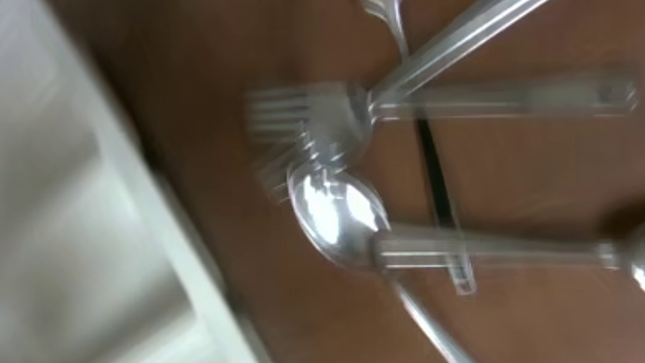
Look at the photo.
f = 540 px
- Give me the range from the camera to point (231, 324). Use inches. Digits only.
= 10.9
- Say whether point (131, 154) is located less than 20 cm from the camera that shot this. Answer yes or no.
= No.
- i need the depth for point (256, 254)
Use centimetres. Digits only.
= 32.6
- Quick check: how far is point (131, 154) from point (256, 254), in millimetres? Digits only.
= 92
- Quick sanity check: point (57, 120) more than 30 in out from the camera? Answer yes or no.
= No.
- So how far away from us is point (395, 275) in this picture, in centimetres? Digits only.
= 29.3
